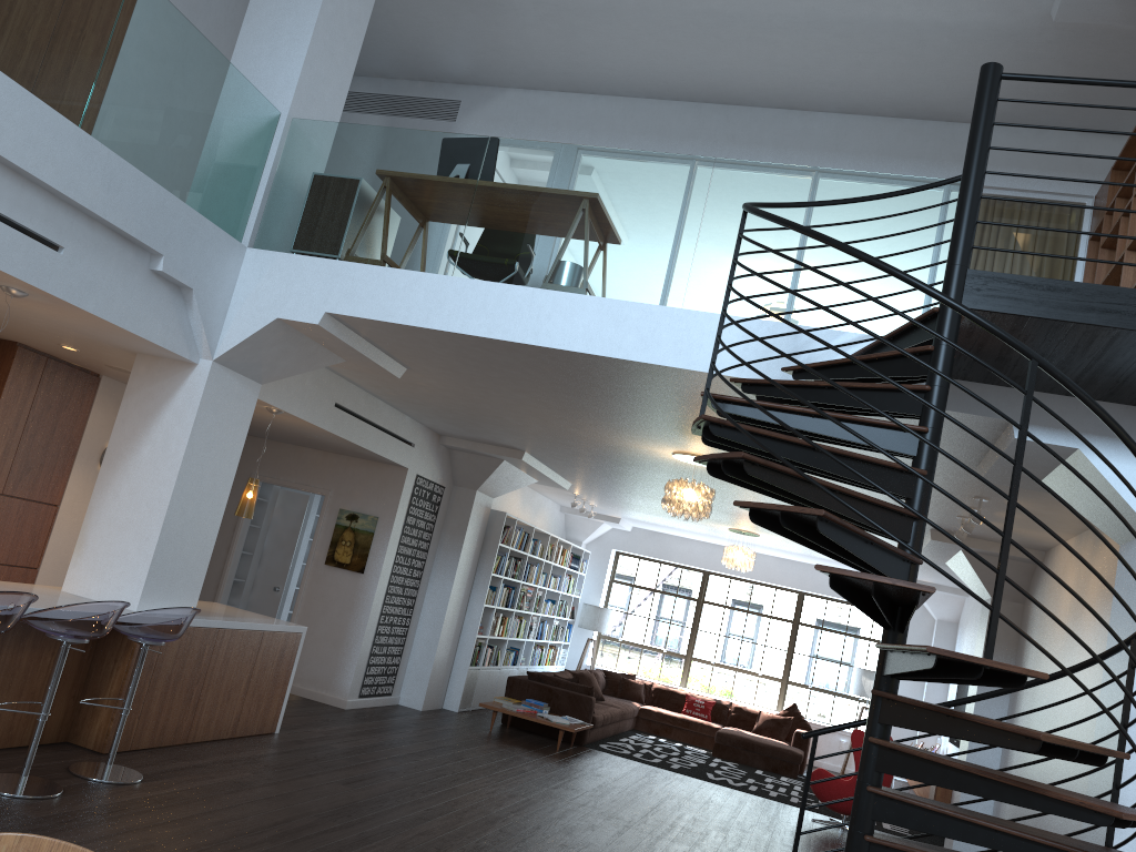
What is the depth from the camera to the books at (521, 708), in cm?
1085.2
